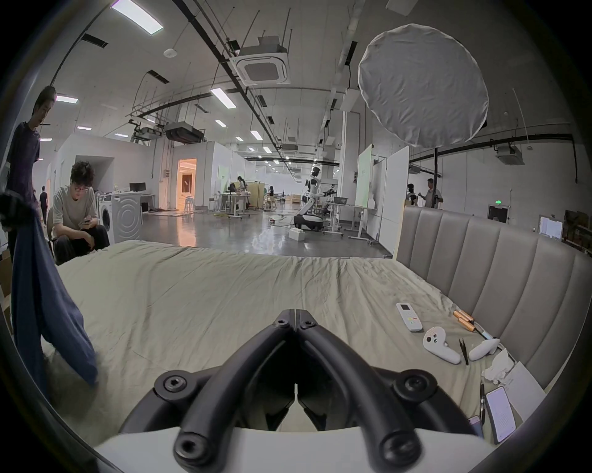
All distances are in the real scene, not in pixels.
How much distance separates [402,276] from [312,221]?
3338 millimetres

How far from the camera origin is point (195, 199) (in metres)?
6.245

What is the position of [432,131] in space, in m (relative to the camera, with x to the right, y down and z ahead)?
(0.838, -0.654, 0.730)

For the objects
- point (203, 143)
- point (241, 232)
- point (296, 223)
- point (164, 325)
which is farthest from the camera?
point (203, 143)

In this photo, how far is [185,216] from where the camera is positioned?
16.378 feet

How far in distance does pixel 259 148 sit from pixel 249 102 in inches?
111.71

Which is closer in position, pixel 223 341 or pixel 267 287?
pixel 223 341

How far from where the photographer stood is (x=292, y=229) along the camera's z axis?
10.936ft

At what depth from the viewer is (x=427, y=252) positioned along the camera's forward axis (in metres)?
0.681

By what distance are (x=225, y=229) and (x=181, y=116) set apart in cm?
555.3

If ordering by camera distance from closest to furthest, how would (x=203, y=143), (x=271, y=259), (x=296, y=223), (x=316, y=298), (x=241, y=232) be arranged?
1. (x=316, y=298)
2. (x=271, y=259)
3. (x=241, y=232)
4. (x=296, y=223)
5. (x=203, y=143)

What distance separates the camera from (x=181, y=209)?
6.055 metres

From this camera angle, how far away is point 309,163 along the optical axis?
6633 mm

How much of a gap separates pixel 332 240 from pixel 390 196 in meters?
1.435

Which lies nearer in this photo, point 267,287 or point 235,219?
point 267,287

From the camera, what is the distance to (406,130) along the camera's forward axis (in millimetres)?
851

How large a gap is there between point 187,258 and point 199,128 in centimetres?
755.7

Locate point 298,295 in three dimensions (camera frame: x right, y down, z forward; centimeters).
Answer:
(0.6, 20.3, 58.3)

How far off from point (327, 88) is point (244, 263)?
6378 millimetres

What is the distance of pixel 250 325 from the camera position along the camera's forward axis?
1.363ft

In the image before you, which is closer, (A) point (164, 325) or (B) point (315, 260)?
(A) point (164, 325)

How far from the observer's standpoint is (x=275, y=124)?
6.592m

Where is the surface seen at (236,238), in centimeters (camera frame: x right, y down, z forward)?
(-115.3, 2.6, 322.9)
